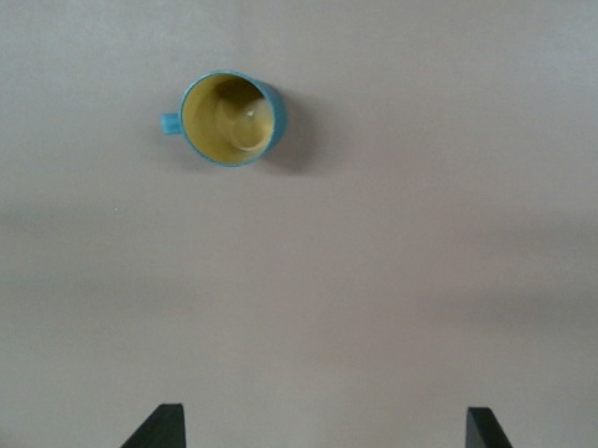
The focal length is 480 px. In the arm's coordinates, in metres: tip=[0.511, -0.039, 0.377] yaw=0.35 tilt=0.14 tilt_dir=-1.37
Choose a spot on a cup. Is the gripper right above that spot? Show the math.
Cup: pixel (230, 118)
Spot straight below the gripper: (356, 208)
Error right in the picture ≈ -0.132 m
Error up in the picture ≈ 0.100 m
Picture right, in the arm's axes = (cos(yaw), sin(yaw)) = (cos(0.35), sin(0.35)) = (0.939, 0.343)
Picture up, in the arm's axes = (-sin(yaw), cos(yaw)) = (-0.343, 0.939)
Move = error right × picture right + error up × picture up = -0.132 × (0.939, 0.343) + 0.100 × (-0.343, 0.939) = (-0.158, 0.049) m
New position = tip + move = (0.511, -0.039) + (-0.158, 0.049) = (0.353, 0.010) m
Distance to move = √((-0.158)² + 0.049²) = 0.165 m
Lined up (within 0.02 m)? 0.165 ≥ 0.02, so no
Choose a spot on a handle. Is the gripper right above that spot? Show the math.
Handle: pixel (170, 120)
Spot straight below the gripper: (356, 208)
Error right in the picture ≈ -0.170 m
Error up in the picture ≈ 0.099 m
Picture right, in the arm's axes = (cos(yaw), sin(yaw)) = (cos(0.35), sin(0.35)) = (0.939, 0.343)
Picture up, in the arm's axes = (-sin(yaw), cos(yaw)) = (-0.343, 0.939)
Move = error right × picture right + error up × picture up = -0.170 × (0.939, 0.343) + 0.099 × (-0.343, 0.939) = (-0.194, 0.035) m
New position = tip + move = (0.511, -0.039) + (-0.194, 0.035) = (0.317, -0.004) m
Distance to move = √((-0.194)² + 0.035²) = 0.197 m
Lined up (within 0.02 m)? 0.197 ≥ 0.02, so no
